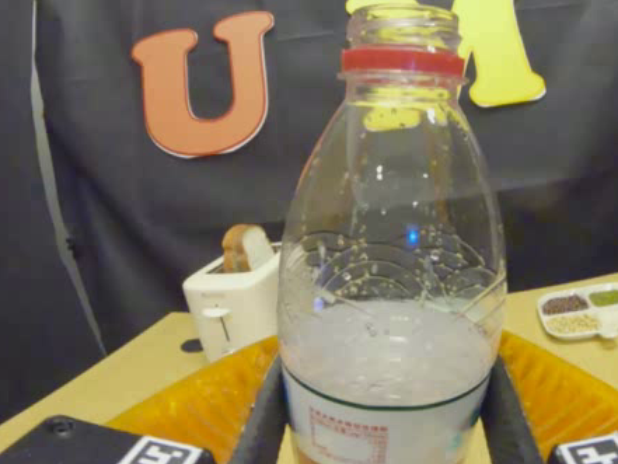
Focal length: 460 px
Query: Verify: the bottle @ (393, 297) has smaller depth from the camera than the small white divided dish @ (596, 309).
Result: Yes.
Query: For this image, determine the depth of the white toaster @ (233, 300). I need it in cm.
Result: 57.3
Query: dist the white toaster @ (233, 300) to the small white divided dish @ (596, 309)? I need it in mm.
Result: 492
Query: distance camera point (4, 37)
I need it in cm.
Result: 78.4
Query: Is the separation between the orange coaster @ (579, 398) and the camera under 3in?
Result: No.
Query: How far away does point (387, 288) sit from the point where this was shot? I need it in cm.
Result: 9.8
